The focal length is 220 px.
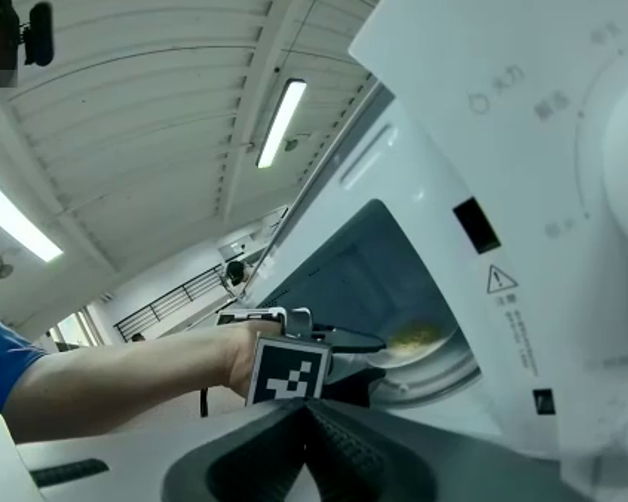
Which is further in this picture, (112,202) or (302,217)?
(112,202)

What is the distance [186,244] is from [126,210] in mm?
1065

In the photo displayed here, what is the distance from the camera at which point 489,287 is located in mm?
78

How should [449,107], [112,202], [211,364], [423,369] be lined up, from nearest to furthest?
[449,107], [211,364], [423,369], [112,202]

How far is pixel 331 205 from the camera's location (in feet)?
0.412

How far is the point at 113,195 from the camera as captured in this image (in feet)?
5.889

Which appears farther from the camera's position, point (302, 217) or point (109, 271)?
point (109, 271)

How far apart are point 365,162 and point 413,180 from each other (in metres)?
0.024

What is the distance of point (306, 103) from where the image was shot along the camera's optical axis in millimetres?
2546

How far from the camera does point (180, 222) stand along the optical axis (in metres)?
3.005

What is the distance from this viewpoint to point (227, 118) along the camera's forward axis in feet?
6.900

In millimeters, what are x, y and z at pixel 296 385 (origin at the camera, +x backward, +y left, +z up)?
(-136, 12, -92)

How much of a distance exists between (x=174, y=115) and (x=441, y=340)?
2.368m

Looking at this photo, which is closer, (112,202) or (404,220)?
(404,220)

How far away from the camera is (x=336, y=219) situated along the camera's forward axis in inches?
5.03

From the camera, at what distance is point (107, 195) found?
5.696 feet

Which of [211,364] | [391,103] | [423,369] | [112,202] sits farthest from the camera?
[112,202]

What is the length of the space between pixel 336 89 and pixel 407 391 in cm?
326.1

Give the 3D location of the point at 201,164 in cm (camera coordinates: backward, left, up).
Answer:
(-240.8, 128.0, 104.2)

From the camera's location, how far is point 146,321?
12.619ft

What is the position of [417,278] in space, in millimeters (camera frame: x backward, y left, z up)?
(-390, -191, -46)

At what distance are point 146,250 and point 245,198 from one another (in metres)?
1.696

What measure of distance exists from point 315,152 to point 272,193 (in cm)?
99.0
